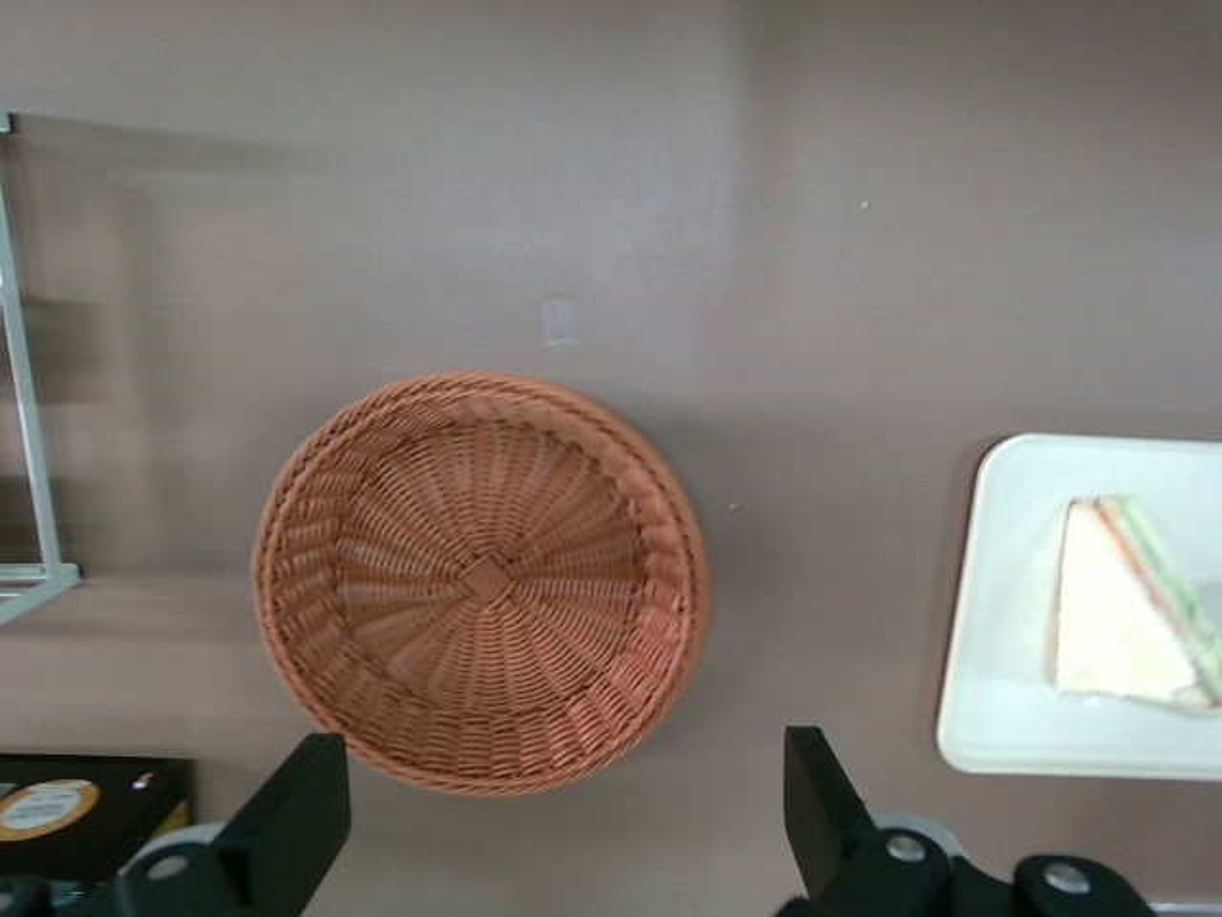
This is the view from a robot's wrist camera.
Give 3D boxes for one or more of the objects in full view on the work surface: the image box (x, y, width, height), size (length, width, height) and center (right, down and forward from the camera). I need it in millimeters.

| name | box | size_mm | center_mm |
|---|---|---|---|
| brown wicker basket | [254, 374, 454, 421] | [284, 280, 59] | [-84, 84, 508] |

